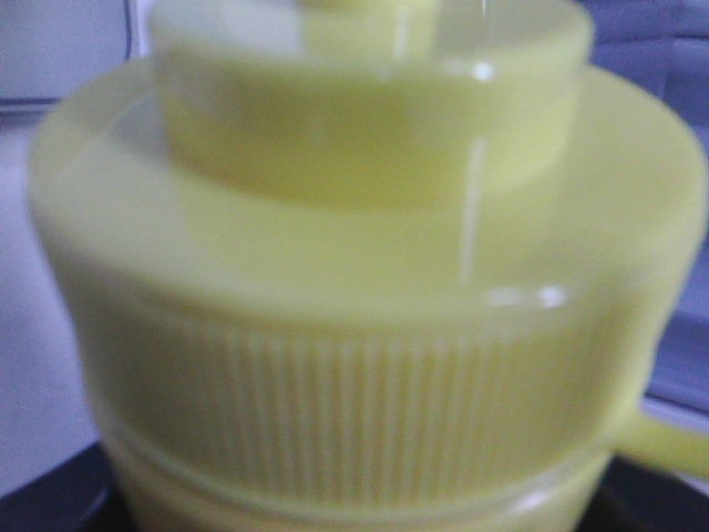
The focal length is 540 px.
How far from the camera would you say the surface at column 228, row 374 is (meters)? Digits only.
0.073
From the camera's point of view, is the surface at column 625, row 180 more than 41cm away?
No
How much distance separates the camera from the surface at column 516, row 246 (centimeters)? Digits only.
10.3
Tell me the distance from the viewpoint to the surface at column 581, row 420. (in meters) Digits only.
0.086
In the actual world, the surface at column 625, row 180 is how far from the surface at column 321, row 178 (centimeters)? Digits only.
11.5
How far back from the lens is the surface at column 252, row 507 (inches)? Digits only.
2.6
